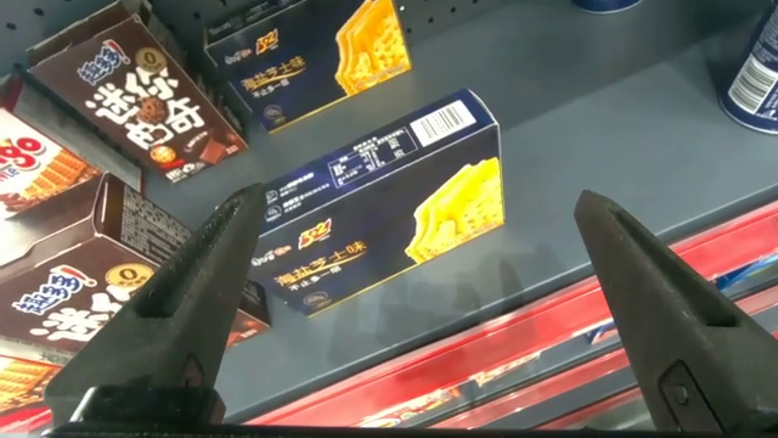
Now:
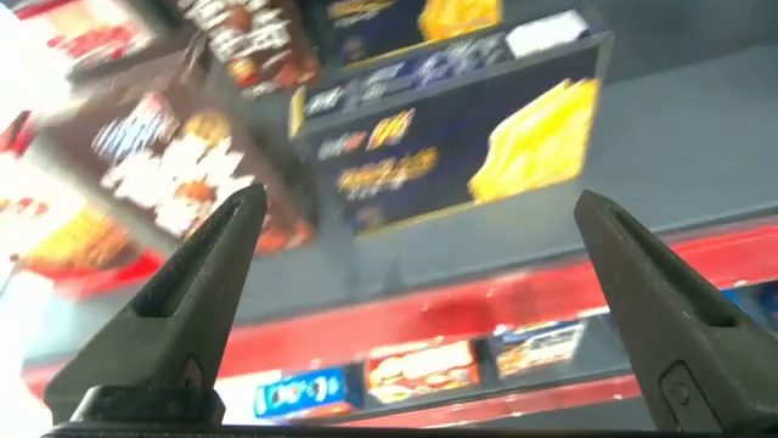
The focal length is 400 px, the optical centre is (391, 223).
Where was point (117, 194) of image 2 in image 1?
[52, 337]
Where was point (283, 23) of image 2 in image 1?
[196, 108]
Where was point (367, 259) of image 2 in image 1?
[322, 338]
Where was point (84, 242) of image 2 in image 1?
[26, 382]
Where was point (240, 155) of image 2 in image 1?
hidden
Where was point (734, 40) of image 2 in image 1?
[621, 67]
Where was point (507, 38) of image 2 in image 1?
[409, 130]
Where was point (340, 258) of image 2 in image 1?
[296, 340]
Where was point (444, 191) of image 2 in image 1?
[382, 263]
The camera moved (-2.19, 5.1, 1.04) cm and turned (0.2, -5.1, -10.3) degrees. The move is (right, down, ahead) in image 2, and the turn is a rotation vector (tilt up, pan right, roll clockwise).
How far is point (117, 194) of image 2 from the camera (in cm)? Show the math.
Match in image 1: (52, 337)
Lens distortion: small
Without the rotation = (52, 337) rotated by (-0.2, 5.1, 10.3) degrees = (95, 275)
Shift in y = 275 − 194 = 81 px
Pixels from centre = 275 − 223 = 52 px
Depth = (focal length × move down − pixels from centre × move ahead) / shift = (400 × 5.1 − 52 × 1.04) / 81 = (2040 − 54.08) / 81 = 1985.92 / 81 = 24.5 cm
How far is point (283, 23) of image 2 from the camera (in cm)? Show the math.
Match in image 1: (196, 108)
Lens distortion: small
Without the rotation = (196, 108) rotated by (-0.2, 5.1, 10.3) degrees = (261, 85)
Shift in y = 85 − 23 = 62 px
Pixels from centre = 85 − 223 = -138 px
Depth = (focal length × move down − pixels from centre × move ahead) / shift = (400 × 5.1 − (-138) × 1.04) / 62 = (2040 − (-143.52)) / 62 = 2183.52 / 62 = 35.2 cm
